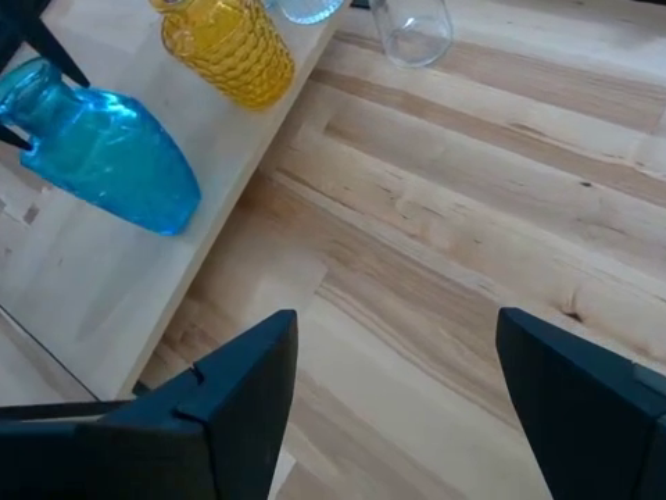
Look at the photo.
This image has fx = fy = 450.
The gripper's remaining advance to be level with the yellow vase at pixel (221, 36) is 22.5 cm.
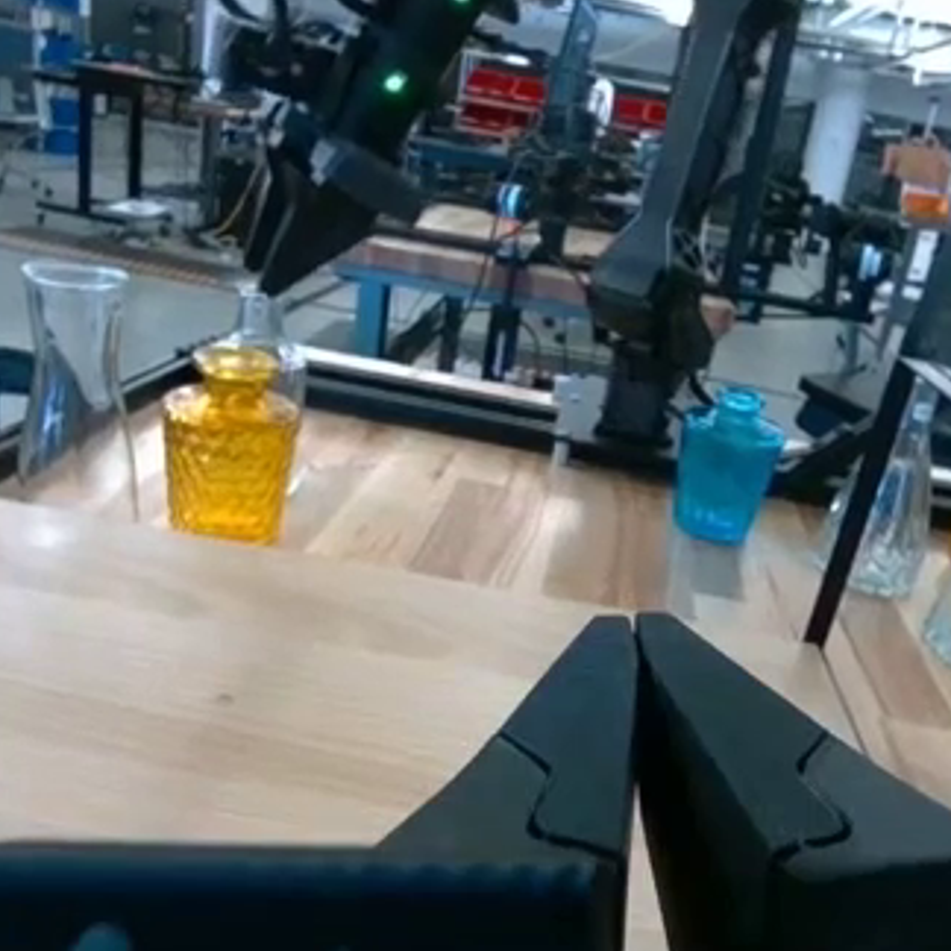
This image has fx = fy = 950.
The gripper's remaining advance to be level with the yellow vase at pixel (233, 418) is 39.3 cm.
